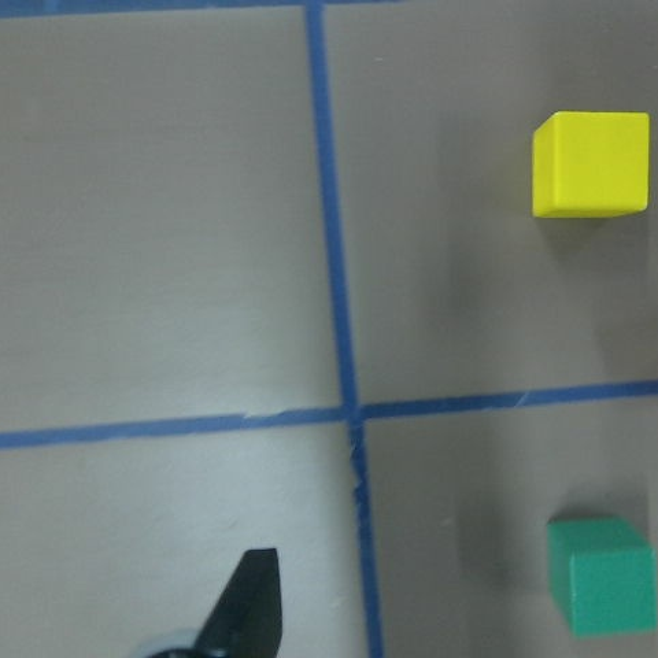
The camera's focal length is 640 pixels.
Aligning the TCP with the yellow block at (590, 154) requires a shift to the right.
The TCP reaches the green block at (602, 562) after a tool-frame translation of 9 cm right, 9 cm down and 18 cm forward.
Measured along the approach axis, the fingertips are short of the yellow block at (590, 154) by 18 cm.
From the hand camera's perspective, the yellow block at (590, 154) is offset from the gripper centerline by 13 cm up.
